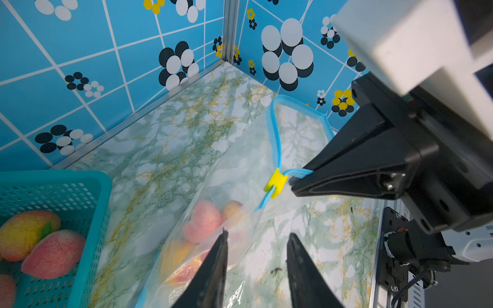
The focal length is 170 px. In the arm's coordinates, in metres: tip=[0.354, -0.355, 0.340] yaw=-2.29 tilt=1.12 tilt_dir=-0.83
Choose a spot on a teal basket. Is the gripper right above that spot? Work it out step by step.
Teal basket: at (69, 193)
Going straight down, the gripper lands at: (219, 269)
Offset right in the image: about -0.282 m
Offset up in the image: about 0.102 m
Image right, in the arm's axes = (cos(yaw), sin(yaw)) = (cos(-2.29), sin(-2.29)) = (-0.659, -0.752)
Image up, in the arm's axes = (-sin(yaw), cos(yaw)) = (0.752, -0.659)
Move = offset right * image right + offset up * image up = -0.282 * (-0.659, -0.752) + 0.102 * (0.752, -0.659) = (0.263, 0.145) m
New position = tip + move = (0.354, -0.355) + (0.263, 0.145) = (0.617, -0.210) m
Length of the move = sqrt(0.263^2 + 0.145^2) = 0.300 m
Lined up (within 0.02 m)? 0.300 >= 0.02, so no
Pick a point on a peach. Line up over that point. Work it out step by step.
Peach: at (55, 254)
Going straight down, the gripper lands at: (219, 269)
Offset right in the image: about -0.255 m
Offset up in the image: about 0.015 m
Image right, in the arm's axes = (cos(yaw), sin(yaw)) = (cos(-2.29), sin(-2.29)) = (-0.659, -0.752)
Image up, in the arm's axes = (-sin(yaw), cos(yaw)) = (0.752, -0.659)
Move = offset right * image right + offset up * image up = -0.255 * (-0.659, -0.752) + 0.015 * (0.752, -0.659) = (0.179, 0.182) m
New position = tip + move = (0.354, -0.355) + (0.179, 0.182) = (0.533, -0.173) m
Length of the move = sqrt(0.179^2 + 0.182^2) = 0.255 m
Lined up to begin with (within 0.02 m)? 0.255 >= 0.02, so no
